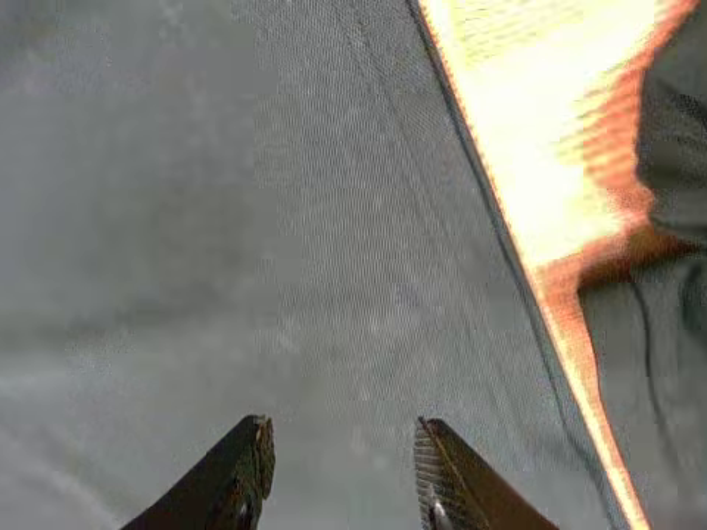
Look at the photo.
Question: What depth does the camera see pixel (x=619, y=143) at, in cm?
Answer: 13.9

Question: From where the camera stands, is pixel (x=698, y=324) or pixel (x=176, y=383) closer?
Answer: pixel (x=698, y=324)

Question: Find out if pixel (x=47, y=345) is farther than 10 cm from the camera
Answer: Yes.

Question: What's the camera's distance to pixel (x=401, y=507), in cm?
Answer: 18.4

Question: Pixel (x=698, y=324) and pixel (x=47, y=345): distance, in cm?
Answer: 23.6

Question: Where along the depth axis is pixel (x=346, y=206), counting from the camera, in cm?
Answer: 15.8

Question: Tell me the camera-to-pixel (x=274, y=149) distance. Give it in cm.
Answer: 15.8

